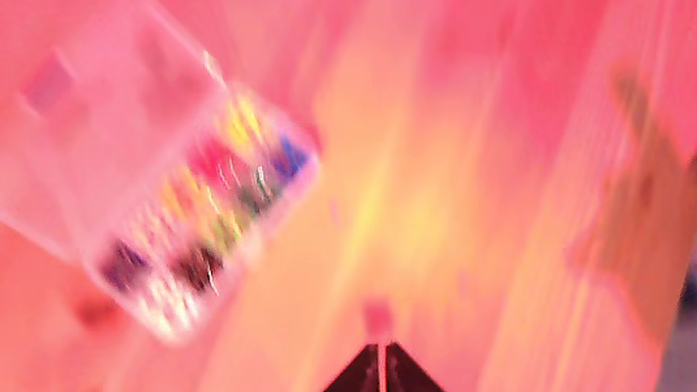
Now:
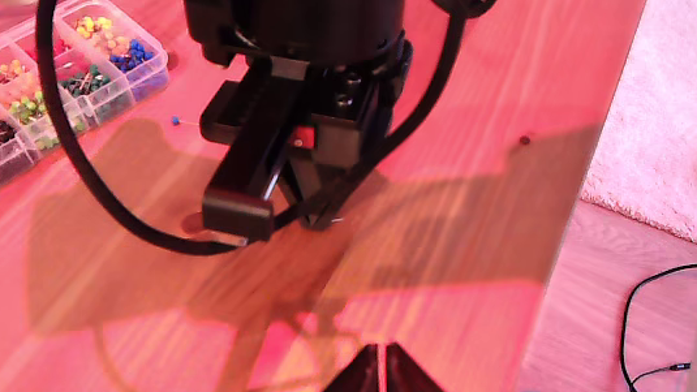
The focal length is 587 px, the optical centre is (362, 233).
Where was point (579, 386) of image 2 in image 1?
hidden
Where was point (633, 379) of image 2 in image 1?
hidden
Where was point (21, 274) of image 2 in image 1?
[258, 375]
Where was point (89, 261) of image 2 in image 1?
[304, 358]
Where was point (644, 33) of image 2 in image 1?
out of view
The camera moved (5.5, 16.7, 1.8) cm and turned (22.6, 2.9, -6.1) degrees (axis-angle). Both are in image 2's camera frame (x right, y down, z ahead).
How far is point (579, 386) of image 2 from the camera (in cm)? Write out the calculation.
In image 1: hidden, so can't triangulate
Depth ≈ 100.3 cm
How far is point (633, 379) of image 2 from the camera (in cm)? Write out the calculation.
In image 1: hidden, so can't triangulate
Depth ≈ 101.2 cm
